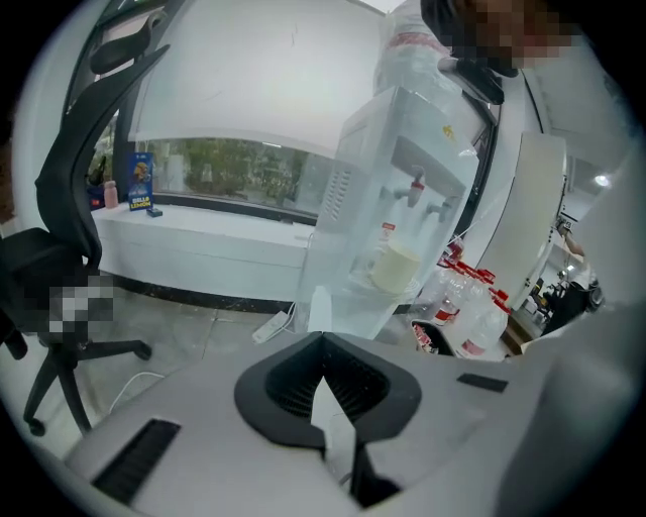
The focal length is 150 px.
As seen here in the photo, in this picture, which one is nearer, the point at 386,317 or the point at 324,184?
the point at 386,317

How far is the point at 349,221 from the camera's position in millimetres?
288

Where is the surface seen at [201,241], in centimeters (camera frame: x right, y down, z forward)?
(-44.7, -6.6, 47.9)

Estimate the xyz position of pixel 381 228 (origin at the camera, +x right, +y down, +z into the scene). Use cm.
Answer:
(12.9, -6.8, 31.9)

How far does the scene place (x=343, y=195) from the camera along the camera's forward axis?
1.095 ft

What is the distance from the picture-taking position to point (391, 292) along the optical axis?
11.99 inches

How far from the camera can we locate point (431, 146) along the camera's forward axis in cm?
21.4

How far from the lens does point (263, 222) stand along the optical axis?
709 mm

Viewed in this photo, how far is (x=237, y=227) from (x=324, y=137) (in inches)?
24.80

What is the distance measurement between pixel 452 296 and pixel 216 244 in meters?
1.209

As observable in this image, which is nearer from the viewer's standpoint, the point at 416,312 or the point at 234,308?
the point at 234,308

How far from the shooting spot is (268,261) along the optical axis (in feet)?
1.902

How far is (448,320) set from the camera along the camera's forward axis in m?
0.710

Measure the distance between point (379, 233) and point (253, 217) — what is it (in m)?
0.649

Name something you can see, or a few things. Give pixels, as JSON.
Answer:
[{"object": "window ledge", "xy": [202, 218]}, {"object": "dispenser", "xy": [404, 202]}, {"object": "black office chair", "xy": [61, 252]}]

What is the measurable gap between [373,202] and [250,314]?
70.7 centimetres

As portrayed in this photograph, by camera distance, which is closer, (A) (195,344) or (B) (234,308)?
(A) (195,344)

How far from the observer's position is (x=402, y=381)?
4.7cm
